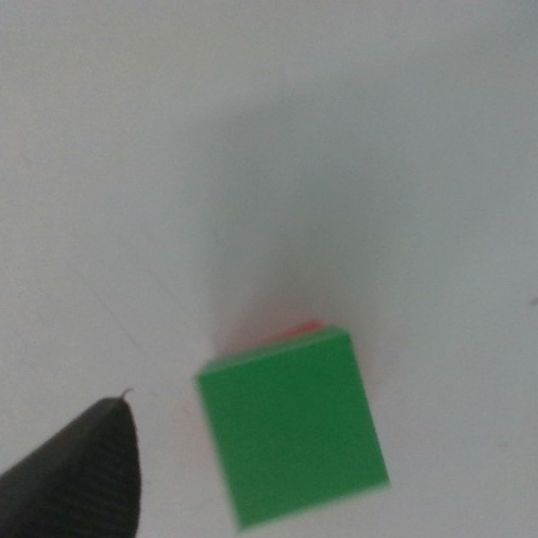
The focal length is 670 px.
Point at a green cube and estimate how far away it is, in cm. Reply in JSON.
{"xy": [292, 426], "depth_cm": 20.3}
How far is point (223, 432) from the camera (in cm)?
20.3
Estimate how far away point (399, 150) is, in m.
0.317
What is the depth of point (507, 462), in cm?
31.6
